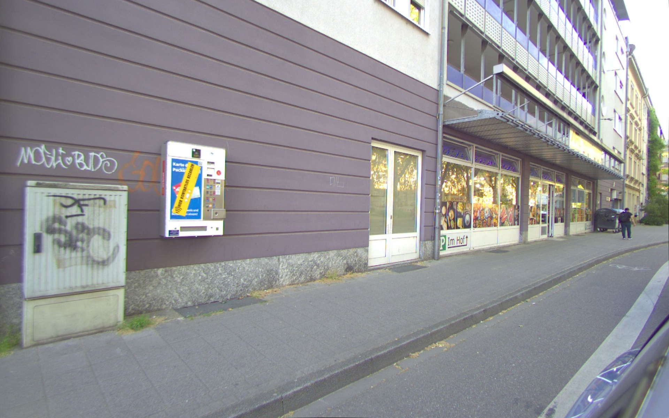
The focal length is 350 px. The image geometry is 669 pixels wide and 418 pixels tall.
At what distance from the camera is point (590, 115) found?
1968cm

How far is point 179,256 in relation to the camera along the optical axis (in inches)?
163

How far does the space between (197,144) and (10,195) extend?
171 centimetres

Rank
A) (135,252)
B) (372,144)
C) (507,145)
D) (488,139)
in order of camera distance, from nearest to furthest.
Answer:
(135,252) < (372,144) < (488,139) < (507,145)

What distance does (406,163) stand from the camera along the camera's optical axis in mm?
7638

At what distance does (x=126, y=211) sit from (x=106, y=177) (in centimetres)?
39

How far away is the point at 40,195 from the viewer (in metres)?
2.99

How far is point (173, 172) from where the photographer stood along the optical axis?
3814mm

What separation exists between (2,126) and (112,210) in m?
1.10

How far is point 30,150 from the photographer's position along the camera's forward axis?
3.21m

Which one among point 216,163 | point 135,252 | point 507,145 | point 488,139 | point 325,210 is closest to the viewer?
point 135,252

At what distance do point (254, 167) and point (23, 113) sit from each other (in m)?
2.43

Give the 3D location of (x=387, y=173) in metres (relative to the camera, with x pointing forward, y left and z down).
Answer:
(7.15, -1.19, -0.63)

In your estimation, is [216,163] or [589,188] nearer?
[216,163]

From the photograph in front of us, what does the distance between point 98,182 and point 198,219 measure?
1.04 metres

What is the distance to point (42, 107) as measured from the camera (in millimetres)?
3258

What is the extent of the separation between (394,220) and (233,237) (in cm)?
384

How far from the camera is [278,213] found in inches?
201

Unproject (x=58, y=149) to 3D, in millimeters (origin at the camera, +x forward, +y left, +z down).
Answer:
(3337, 2624, -513)

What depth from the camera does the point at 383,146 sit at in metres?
6.95

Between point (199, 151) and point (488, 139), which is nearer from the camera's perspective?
point (199, 151)

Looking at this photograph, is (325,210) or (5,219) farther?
(325,210)

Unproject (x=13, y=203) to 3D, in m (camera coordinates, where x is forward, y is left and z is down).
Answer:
(3.12, 2.86, -0.01)
